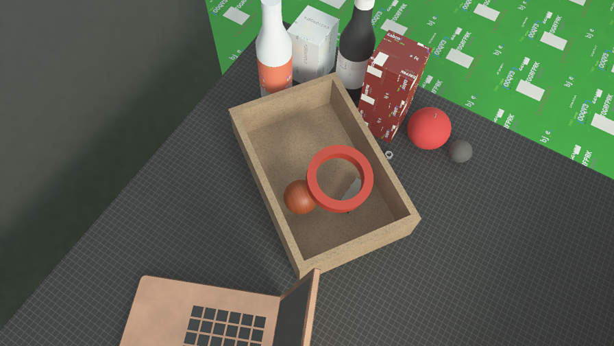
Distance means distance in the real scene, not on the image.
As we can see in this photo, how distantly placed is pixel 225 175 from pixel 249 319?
250 mm

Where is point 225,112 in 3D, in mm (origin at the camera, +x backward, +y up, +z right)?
(-845, 112, -153)

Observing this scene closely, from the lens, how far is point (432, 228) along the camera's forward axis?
75.4 centimetres

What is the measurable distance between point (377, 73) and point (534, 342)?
0.47m

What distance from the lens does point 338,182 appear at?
78.3cm

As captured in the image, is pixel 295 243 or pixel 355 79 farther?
pixel 355 79

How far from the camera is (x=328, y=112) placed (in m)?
0.85

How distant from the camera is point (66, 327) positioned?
0.67 meters

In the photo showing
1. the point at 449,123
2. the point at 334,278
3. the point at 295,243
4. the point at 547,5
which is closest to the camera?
the point at 295,243

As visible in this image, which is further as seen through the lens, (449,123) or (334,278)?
(449,123)

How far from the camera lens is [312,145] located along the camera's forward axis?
0.81m

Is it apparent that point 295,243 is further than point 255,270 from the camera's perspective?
No

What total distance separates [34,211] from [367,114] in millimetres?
688

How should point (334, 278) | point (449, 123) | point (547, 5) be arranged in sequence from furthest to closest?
point (547, 5)
point (449, 123)
point (334, 278)

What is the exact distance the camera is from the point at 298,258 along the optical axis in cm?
64.9

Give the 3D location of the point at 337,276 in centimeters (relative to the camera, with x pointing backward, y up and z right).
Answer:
(-71.5, -16.3, 4.8)

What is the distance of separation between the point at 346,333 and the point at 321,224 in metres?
0.17

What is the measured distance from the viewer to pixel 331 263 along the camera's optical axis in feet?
2.25

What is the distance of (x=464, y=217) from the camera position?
2.503 ft

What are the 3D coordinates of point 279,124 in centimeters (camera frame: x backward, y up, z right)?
(-83.3, 8.9, -5.0)

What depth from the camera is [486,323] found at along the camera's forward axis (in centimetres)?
68.8

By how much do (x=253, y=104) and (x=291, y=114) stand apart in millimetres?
96

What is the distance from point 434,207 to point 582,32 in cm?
149.0
